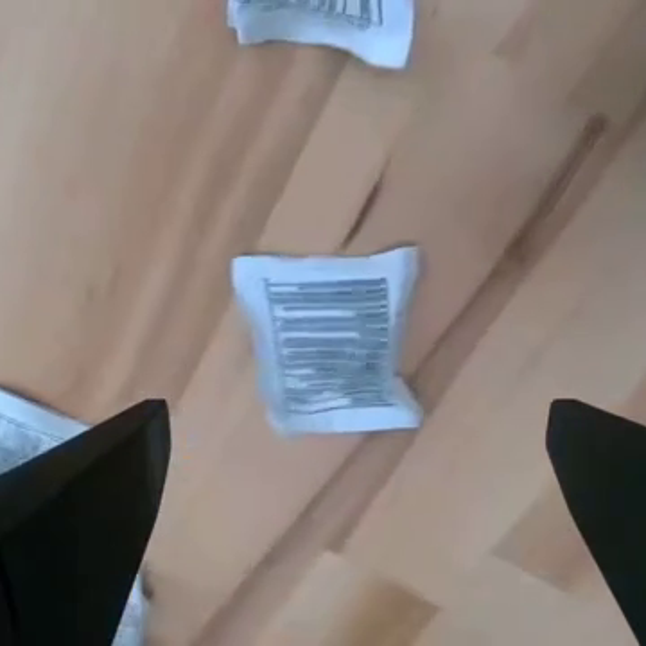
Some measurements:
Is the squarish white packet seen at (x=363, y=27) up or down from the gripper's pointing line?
Move up.
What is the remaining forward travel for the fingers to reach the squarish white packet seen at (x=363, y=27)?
57 mm or so.
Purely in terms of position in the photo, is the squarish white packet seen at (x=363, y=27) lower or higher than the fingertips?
In the photo, the squarish white packet seen at (x=363, y=27) appears higher than the fingertips.
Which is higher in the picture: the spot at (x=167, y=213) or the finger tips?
The spot at (x=167, y=213) is higher in the picture.
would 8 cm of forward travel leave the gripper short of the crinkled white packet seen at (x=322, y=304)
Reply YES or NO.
NO
